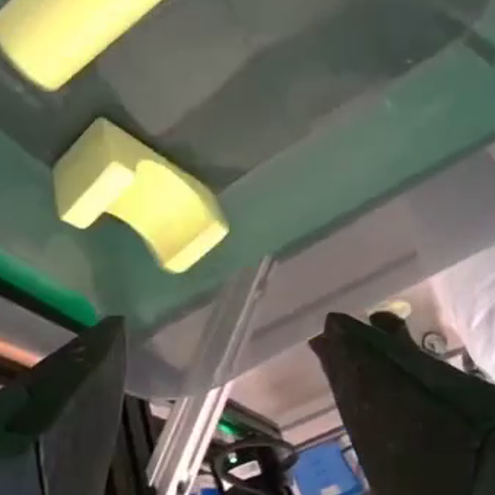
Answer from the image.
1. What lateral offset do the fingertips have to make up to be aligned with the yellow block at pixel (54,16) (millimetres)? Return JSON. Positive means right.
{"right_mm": -40}
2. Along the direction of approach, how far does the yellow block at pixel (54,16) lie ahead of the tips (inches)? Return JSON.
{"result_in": 1.0}
